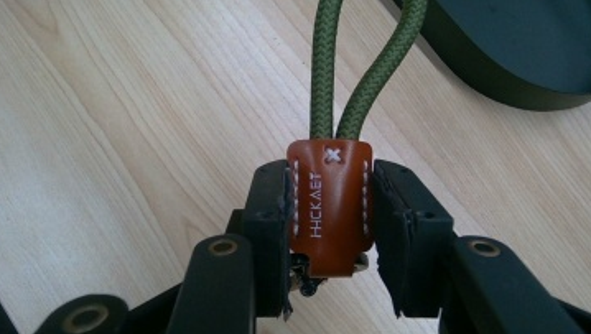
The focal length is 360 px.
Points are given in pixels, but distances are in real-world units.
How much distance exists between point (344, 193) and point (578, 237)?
0.190 meters

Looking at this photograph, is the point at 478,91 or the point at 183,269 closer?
the point at 183,269

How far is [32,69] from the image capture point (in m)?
0.209

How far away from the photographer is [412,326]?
19.2 centimetres

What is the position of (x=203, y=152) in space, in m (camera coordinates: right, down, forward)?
(-0.052, -0.008, 0.204)

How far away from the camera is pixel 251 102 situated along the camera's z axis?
8.31 inches

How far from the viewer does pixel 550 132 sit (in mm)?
216

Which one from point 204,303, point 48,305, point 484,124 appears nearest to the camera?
point 204,303

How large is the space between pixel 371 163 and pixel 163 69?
159 millimetres

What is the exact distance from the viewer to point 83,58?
0.212 metres

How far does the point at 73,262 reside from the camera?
0.190 metres

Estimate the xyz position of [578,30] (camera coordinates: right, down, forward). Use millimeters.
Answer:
(184, -89, 229)

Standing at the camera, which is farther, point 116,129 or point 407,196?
point 116,129

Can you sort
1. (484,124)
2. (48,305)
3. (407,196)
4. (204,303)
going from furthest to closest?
1. (484,124)
2. (48,305)
3. (407,196)
4. (204,303)

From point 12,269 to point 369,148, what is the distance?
20.0 cm

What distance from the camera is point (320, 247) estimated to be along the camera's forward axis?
0.313 ft

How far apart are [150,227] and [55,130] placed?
0.079 m

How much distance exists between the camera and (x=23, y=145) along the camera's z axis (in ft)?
0.659

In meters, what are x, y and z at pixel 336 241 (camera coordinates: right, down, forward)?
(0.011, 0.020, 0.096)

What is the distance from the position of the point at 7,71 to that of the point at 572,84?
0.341 m

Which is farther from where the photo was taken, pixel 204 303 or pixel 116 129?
pixel 116 129

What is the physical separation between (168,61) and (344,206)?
0.165 m

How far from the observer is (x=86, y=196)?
0.197 meters
